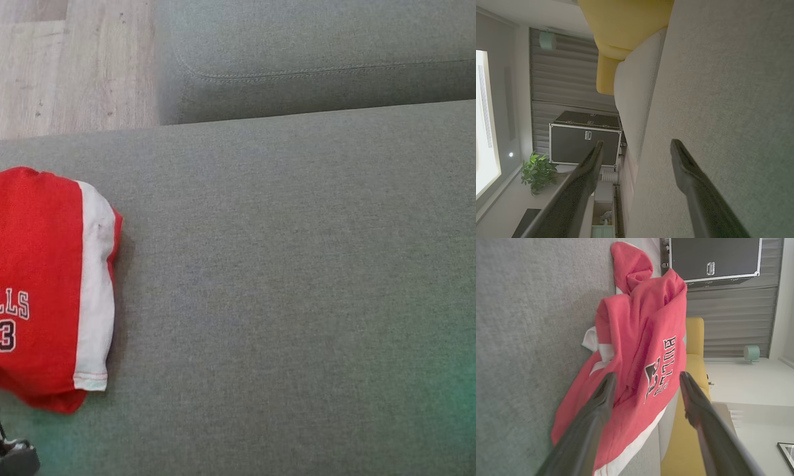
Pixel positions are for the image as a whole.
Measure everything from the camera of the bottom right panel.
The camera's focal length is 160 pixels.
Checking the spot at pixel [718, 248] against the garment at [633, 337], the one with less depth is the garment at [633, 337].
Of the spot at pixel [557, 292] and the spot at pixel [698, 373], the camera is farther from the spot at pixel [698, 373].
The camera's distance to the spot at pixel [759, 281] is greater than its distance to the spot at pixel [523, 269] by 276.4 centimetres.
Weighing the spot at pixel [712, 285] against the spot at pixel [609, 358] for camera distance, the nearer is the spot at pixel [609, 358].
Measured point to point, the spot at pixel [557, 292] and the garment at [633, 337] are 6.2 centimetres apart.
